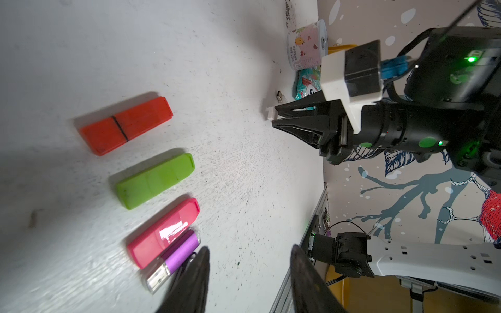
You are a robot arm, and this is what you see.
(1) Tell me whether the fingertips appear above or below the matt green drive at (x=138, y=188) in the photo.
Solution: Below.
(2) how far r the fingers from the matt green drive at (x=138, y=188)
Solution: 8.2 cm.
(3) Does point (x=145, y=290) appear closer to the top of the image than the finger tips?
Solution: No.
